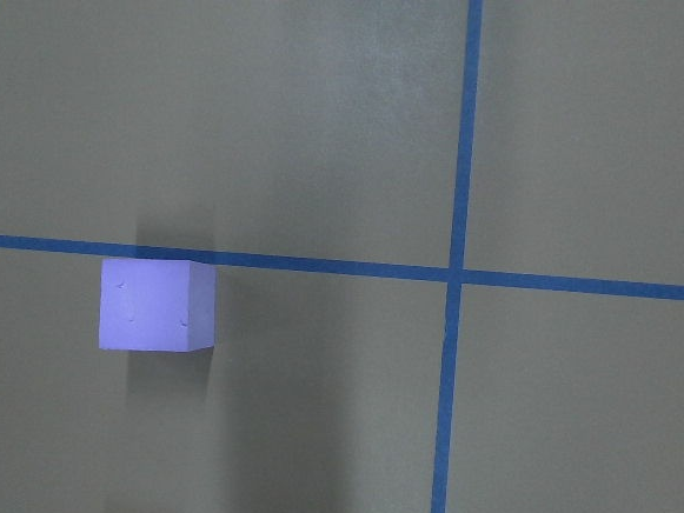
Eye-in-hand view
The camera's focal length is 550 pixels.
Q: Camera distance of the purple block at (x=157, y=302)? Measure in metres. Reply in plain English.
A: The purple block at (x=157, y=302) appears at a camera distance of 0.358 metres.
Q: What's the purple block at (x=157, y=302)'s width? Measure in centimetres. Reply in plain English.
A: From the image, the width of the purple block at (x=157, y=302) is estimated at 7.7 centimetres.
